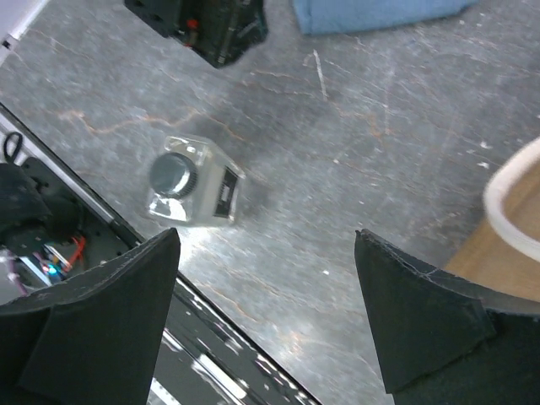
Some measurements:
1. Is the gripper currently to the right of the blue cloth at (319, 16), so that it must move left?
Nope.
2. how far till the fingertips are even with the cream strap handle at (520, 164)
Reply in plain English.
Around 4.9 in forward.
3. Would the blue cloth at (319, 16) remain out ahead of the end effector after it moves 8 in forward?
Yep.
